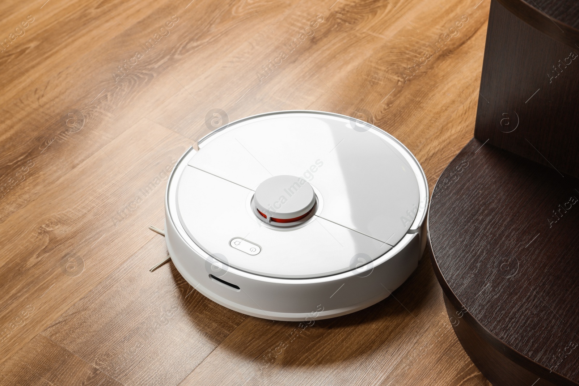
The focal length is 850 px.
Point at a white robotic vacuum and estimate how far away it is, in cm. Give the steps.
Pixel: (297, 215)
Edges: (167, 220), (424, 211)
Span in pixels = √((424 - 167)² + (220 - 211)²) = 257 px
Physical span ≈ 35.0 cm
Distance = focal length × physical span / span in pixels = 850 × 35.0 / 257 = 115.8 cm
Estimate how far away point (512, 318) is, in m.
1.003
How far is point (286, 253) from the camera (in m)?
1.123
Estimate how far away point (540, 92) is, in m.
1.099
